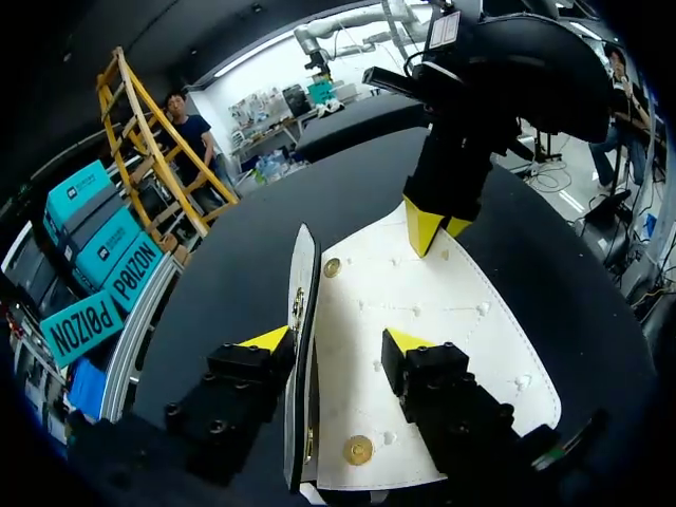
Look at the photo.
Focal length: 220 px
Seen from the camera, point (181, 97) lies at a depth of 1236 mm.
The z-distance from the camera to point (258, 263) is 344 mm.
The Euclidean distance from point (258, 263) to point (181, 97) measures 2053 mm.
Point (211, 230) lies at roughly 614 mm from the camera.
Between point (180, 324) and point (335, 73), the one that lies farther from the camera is point (335, 73).
